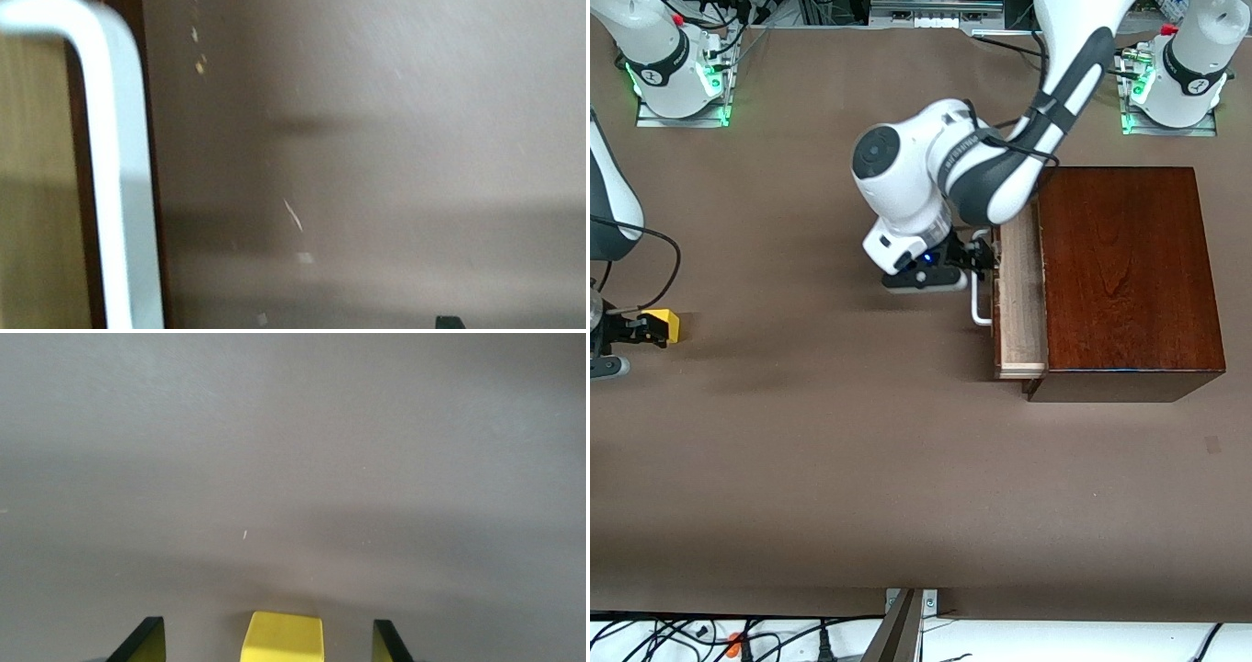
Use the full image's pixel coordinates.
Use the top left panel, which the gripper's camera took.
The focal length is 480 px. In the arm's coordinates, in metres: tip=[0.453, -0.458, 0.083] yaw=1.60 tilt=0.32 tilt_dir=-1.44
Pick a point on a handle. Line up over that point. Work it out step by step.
Handle: pixel (114, 215)
Spot straight below the gripper: (362, 244)
Error right in the picture ~ -0.024 m
Error up in the picture ~ 0.052 m
Picture right, in the arm's axes = (cos(yaw), sin(yaw)) = (cos(1.60), sin(1.60)) = (-0.029, 1.000)
Picture up, in the arm's axes = (-sin(yaw), cos(yaw)) = (-1.000, -0.029)
Move = error right * picture right + error up * picture up = -0.024 * (-0.029, 1.000) + 0.052 * (-1.000, -0.029) = (-0.051, -0.026) m
Goal = tip + move = (0.453, -0.458) + (-0.051, -0.026) = (0.402, -0.484) m
Length of the move = sqrt((-0.051)**2 + (-0.026)**2) = 0.057 m
Lined up before the move (within 0.02 m)? 0.057 >= 0.02, so no
